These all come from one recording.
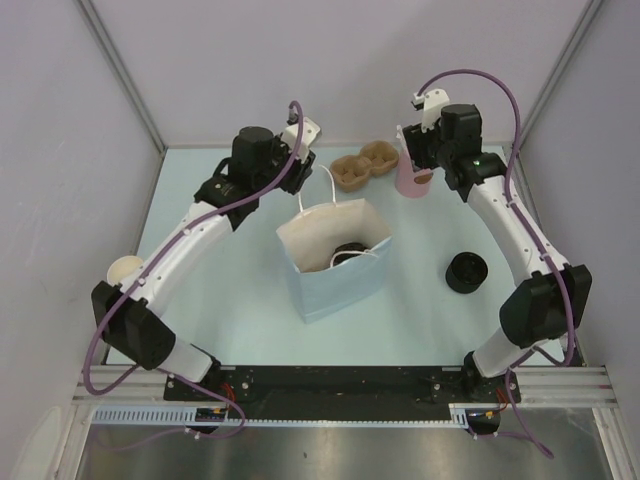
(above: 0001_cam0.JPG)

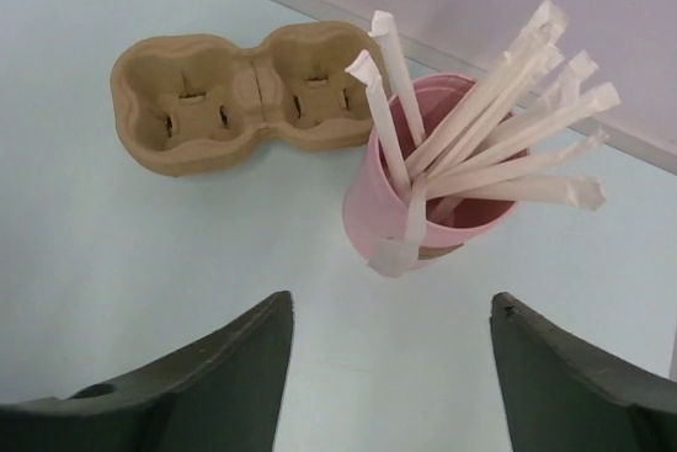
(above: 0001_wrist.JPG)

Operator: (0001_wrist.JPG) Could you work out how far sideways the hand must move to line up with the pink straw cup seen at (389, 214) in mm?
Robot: 2 left
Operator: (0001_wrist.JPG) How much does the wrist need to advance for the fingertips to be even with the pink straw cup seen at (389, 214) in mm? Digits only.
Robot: 136
